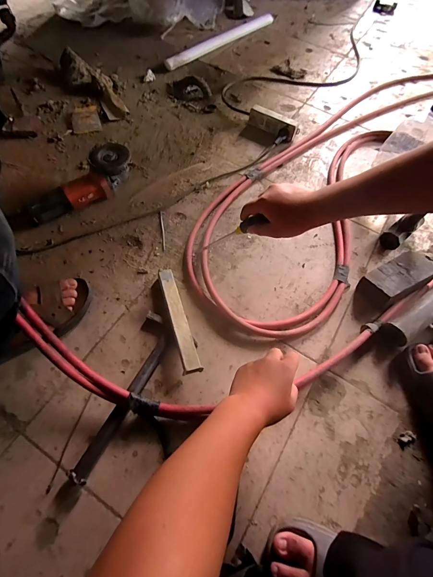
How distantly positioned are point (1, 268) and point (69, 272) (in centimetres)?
38.7

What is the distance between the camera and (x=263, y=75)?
1.03 metres

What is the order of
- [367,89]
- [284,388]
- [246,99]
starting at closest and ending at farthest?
[284,388]
[246,99]
[367,89]

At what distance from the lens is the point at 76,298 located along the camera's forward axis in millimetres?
588

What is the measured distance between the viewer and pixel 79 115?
86.4cm

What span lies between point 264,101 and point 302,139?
216 millimetres

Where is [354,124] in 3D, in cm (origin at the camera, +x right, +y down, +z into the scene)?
(45.1, -53.4, 94.2)

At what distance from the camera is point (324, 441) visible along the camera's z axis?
0.52 meters

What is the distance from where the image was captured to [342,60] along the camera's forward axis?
3.653 ft

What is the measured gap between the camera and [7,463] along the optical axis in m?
0.47

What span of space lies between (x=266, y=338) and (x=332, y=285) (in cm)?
20.5

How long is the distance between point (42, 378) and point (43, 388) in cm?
1.8

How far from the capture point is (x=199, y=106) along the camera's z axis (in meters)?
0.94

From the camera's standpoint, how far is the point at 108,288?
0.63 meters

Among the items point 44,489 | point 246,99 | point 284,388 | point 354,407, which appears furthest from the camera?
point 246,99

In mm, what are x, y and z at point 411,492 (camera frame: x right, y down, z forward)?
(334, 349, 496)

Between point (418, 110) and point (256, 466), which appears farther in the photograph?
point (418, 110)

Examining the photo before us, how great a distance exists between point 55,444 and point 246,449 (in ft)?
1.21

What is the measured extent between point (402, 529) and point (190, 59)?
55.48 inches

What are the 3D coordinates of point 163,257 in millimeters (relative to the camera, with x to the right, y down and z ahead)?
(-123, -72, 671)

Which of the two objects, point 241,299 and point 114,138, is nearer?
point 241,299

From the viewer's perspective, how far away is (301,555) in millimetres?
412
